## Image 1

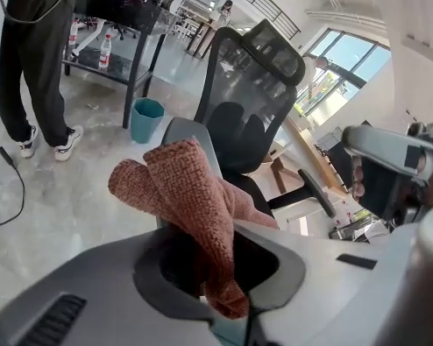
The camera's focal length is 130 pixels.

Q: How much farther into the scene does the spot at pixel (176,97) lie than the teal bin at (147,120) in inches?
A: 16.6
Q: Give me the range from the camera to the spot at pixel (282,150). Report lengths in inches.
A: 71.9
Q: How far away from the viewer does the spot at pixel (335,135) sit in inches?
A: 103.9
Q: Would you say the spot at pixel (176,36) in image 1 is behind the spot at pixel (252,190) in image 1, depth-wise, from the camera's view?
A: Yes
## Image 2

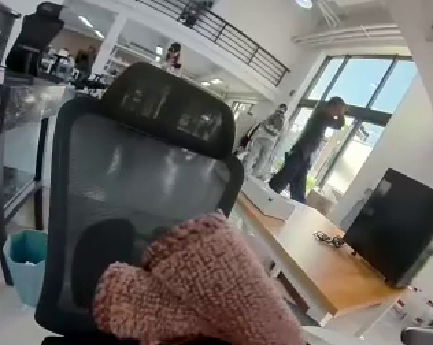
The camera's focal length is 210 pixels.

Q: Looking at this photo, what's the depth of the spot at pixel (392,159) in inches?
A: 113.5
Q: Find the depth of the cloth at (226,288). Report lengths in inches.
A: 2.1
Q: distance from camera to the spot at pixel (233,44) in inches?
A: 238.4
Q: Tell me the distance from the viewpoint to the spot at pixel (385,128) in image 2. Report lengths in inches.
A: 126.4
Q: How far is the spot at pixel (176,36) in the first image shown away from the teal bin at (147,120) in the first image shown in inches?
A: 165.2
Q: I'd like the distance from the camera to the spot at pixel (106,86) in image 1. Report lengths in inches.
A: 37.1
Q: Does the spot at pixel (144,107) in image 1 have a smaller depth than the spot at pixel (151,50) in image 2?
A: Yes
